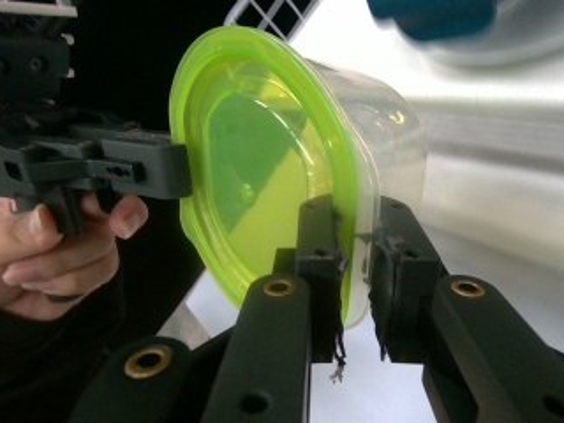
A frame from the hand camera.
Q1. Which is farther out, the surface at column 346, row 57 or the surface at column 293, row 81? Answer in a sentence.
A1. Comparing the surface at column 293, row 81 and the surface at column 346, row 57, the more distant object is the surface at column 346, row 57.

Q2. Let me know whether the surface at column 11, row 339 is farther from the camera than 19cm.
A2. Yes

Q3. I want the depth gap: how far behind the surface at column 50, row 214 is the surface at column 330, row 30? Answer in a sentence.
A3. Subtracting the depth of the surface at column 50, row 214 from that of the surface at column 330, row 30 gives 49.9cm.

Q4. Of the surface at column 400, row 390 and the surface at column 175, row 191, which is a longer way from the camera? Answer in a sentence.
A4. In this photo, of the surface at column 400, row 390 and the surface at column 175, row 191, the more distant one is the surface at column 400, row 390.

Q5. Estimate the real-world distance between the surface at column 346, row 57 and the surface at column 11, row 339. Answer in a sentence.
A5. distance from the surface at column 346, row 57 to the surface at column 11, row 339 is roughly 56.3cm

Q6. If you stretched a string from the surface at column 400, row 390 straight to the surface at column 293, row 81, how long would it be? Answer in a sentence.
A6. The surface at column 400, row 390 and the surface at column 293, row 81 sit about 29.3cm from each other.

